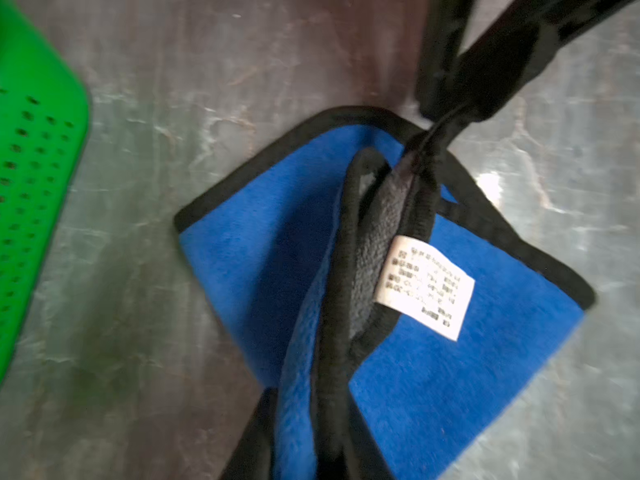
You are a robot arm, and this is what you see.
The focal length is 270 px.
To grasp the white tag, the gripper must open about 27 millimetres.
